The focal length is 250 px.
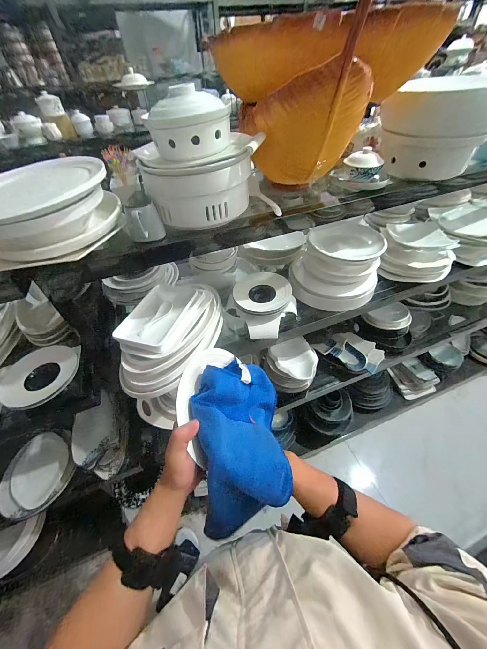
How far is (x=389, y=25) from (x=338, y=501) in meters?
0.87

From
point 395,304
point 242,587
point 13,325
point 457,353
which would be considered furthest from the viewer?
point 457,353

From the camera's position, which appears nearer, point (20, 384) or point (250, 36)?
point (250, 36)

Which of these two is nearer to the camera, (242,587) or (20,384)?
(242,587)

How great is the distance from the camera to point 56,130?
1469 millimetres

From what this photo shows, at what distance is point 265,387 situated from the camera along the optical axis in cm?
50.1

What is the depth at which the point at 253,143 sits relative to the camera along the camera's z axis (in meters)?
0.52

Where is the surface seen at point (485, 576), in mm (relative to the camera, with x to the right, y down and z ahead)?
(273, 284, 279)

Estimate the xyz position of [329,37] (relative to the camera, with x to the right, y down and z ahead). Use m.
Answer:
(0.177, -0.591, 0.511)

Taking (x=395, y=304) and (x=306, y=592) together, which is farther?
(x=395, y=304)

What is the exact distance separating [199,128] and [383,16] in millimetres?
414

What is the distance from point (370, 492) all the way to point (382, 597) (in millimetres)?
1562

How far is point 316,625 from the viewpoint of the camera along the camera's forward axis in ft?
0.66

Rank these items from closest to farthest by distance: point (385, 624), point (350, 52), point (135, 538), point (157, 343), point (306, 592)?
point (385, 624) → point (306, 592) → point (135, 538) → point (350, 52) → point (157, 343)

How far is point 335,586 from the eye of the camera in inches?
9.21

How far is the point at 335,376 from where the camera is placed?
3.738 ft

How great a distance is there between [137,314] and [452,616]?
77.1 cm

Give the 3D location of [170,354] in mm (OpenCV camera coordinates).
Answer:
(-202, 83, 683)

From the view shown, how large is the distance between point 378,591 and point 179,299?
2.300 feet

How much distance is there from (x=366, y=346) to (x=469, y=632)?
3.311ft

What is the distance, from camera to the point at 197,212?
570mm

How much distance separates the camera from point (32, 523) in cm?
104.0

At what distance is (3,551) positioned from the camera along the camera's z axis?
1.05 m
